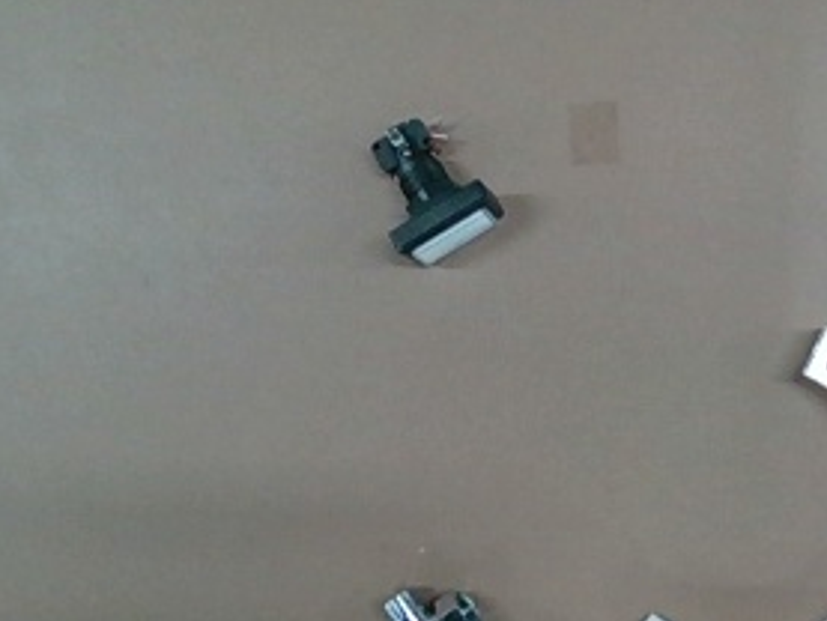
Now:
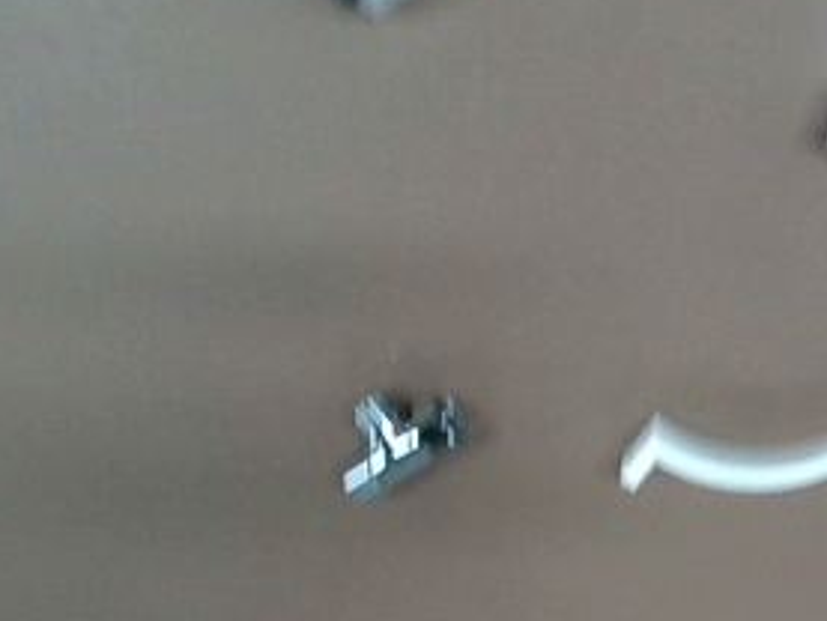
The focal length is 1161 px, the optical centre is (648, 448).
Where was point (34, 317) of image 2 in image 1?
[106, 513]
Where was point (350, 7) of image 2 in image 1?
[406, 260]
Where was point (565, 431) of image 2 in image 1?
out of view
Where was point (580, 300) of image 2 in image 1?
[589, 507]
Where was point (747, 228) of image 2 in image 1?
[734, 449]
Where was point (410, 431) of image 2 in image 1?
out of view
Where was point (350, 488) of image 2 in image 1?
out of view
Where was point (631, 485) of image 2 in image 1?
out of view
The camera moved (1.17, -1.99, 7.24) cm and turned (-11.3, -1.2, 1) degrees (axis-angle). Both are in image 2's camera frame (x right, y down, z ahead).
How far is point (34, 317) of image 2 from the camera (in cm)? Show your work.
Same point in image 1: (106, 513)
Lens distortion: small
Corrected for the turn = (106, 513) rotated by (11.3, 1.2, -1) degrees = (131, 293)
Disparity in x = 131 - 34 = 97 px
Pixels from centre = 131 - 648 = -517 px
Depth = (focal length * move right - pixels from centre * move ahead) / disparity = (1161 * 1.17 - (-517) * 7.24) / 97 = (1358.37 - (-3743.08)) / 97 = 5101.45 / 97 = 52.6 cm
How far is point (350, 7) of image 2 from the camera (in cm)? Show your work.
Same point in image 1: (406, 260)
Lens distortion: small
Corrected for the turn = (406, 260) rotated by (11.3, 1.2, -1) degrees = (414, 20)
Disparity in x = 414 - 350 = 64 px
Pixels from centre = 414 - 648 = -234 px
Depth = (focal length * move right - pixels from centre * move ahead) / disparity = (1161 * 1.17 - (-234) * 7.24) / 64 = (1358.37 - (-1694.16)) / 64 = 3052.53 / 64 = 47.7 cm
